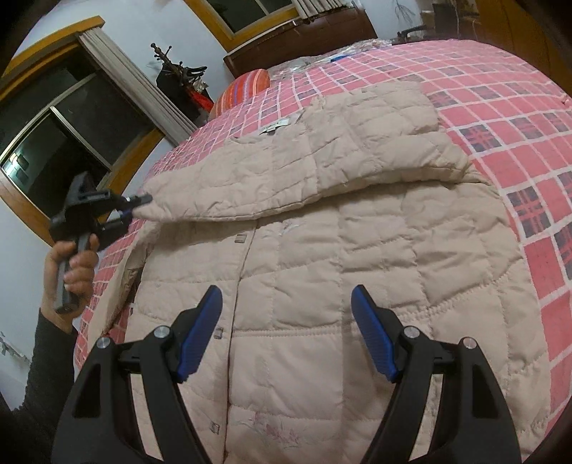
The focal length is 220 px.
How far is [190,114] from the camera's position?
1938mm

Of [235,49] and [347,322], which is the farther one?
[235,49]

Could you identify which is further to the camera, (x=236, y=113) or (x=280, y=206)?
(x=236, y=113)

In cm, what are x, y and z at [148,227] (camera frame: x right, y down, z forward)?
(-27.6, -1.4, 37.4)

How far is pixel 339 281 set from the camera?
5.88 inches

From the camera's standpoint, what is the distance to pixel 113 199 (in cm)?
24.8

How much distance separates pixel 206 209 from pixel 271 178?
0.091 metres

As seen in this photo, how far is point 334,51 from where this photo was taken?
1.615 meters

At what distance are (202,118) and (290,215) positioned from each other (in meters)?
2.439

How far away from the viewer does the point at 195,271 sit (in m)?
0.243

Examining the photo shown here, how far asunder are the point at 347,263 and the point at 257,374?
108mm

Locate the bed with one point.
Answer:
[518, 118]

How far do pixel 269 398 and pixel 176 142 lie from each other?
222.1cm

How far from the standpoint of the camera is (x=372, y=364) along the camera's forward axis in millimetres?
108

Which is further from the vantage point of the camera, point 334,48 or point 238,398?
point 334,48

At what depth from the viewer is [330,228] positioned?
0.584ft

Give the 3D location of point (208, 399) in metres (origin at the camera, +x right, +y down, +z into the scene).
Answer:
(-0.070, 0.145, 0.144)

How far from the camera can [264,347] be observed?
150 millimetres
